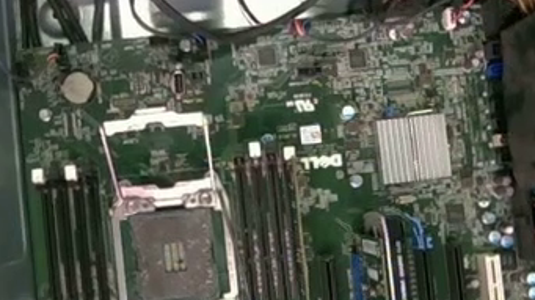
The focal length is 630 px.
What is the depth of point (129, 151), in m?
0.400
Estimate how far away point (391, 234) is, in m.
0.333
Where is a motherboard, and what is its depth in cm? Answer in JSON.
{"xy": [302, 186], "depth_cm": 39.9}
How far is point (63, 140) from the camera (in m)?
0.400
